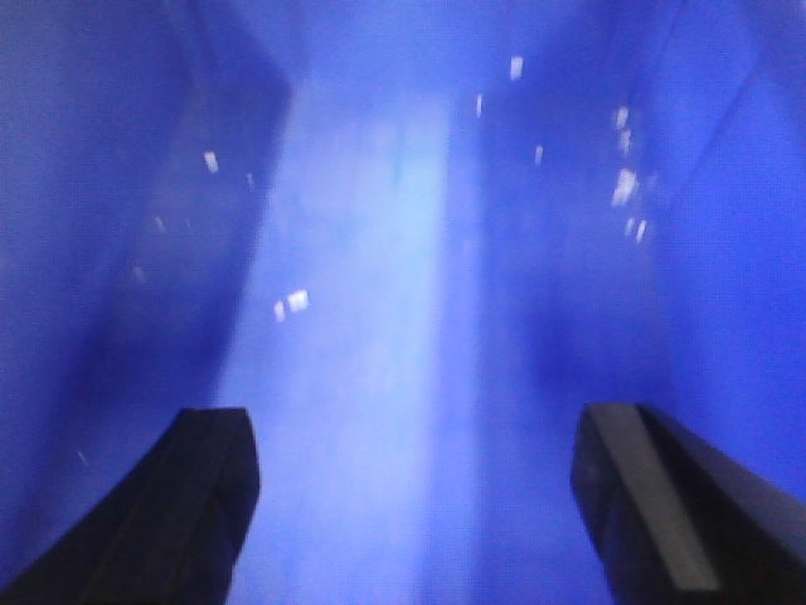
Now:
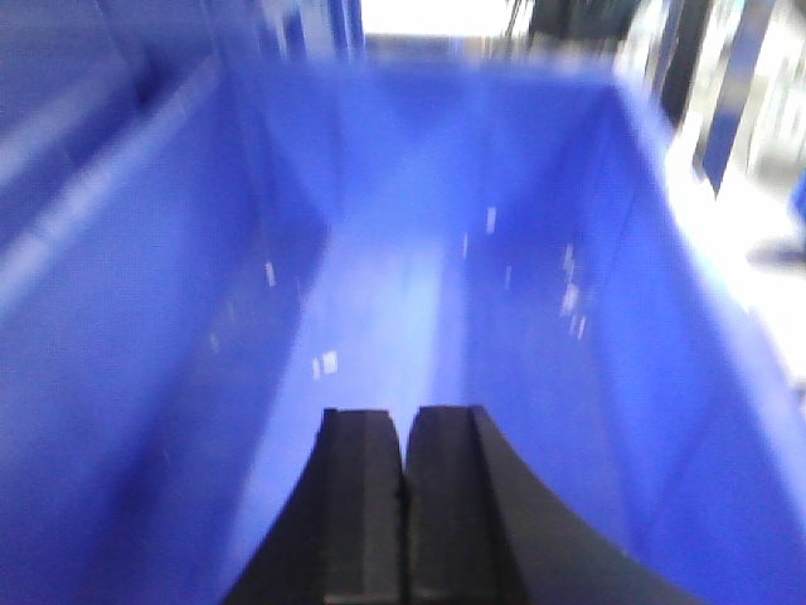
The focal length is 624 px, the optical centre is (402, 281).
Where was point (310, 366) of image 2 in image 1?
[272, 309]
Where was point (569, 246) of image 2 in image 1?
[623, 110]
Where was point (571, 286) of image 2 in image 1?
[625, 175]
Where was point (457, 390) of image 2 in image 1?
[474, 340]
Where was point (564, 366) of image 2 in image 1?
[619, 297]
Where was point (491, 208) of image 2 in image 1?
[516, 58]
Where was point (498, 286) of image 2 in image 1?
[524, 175]
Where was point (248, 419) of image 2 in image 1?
[189, 396]
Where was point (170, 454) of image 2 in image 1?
[83, 456]
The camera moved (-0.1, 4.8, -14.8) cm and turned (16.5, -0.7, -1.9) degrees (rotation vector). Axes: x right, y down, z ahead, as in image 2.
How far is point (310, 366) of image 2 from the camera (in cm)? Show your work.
Match in image 1: (272, 309)
Lens distortion: small
Without the rotation = (272, 309) rotated by (-16.5, 0.7, 1.9) degrees = (269, 492)
Shift in y = 492 - 366 = 126 px
Pixels from centre = 492 - 281 = 211 px
Depth = (focal length · move down - pixels from centre · move ahead) / shift = (624 · 4.8 - 211 · (-14.8)) / 126 = (2995.2 - (-3122.8)) / 126 = 6118 / 126 = 48.6 cm
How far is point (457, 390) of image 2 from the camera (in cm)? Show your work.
Match in image 1: (474, 340)
Lens distortion: small
Without the rotation = (474, 340) rotated by (-16.5, 0.7, 1.9) degrees = (482, 535)
Shift in y = 535 - 390 = 145 px
Pixels from centre = 535 - 281 = 254 px
Depth = (focal length · move down - pixels from centre · move ahead) / shift = (624 · 4.8 - 254 · (-14.8)) / 145 = (2995.2 - (-3759.2)) / 145 = 6754.4 / 145 = 46.6 cm
